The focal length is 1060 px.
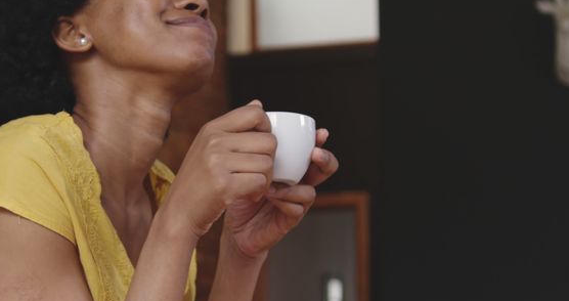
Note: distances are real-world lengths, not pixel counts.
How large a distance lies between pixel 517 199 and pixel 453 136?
17.3 inches

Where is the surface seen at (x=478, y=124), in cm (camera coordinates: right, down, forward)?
(95, -13, 527)

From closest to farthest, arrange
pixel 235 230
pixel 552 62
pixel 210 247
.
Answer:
1. pixel 235 230
2. pixel 552 62
3. pixel 210 247

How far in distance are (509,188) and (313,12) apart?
12.6 ft

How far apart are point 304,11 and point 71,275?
7.82m

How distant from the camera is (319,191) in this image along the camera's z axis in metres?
8.46

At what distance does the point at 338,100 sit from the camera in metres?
8.26

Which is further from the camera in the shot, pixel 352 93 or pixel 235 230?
pixel 352 93

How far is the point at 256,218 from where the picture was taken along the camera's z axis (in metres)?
1.17

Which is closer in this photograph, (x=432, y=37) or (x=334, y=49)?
(x=432, y=37)

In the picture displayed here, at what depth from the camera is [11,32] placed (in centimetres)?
139

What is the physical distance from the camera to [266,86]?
336 inches

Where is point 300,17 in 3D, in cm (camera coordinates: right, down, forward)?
(13, -108, 870)

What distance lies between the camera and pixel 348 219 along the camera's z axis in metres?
10.2

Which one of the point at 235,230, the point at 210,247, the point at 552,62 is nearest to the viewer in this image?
the point at 235,230

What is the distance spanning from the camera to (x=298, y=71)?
8.46m

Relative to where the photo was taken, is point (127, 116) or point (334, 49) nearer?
point (127, 116)

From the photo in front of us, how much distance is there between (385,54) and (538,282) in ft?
4.51

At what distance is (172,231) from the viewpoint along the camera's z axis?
3.18 feet

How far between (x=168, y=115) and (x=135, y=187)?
0.38 feet

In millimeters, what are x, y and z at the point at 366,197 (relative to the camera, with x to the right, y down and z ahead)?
(635, 360, 8205)

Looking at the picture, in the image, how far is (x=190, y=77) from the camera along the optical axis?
121 cm

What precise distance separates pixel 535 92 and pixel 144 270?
4.44 m
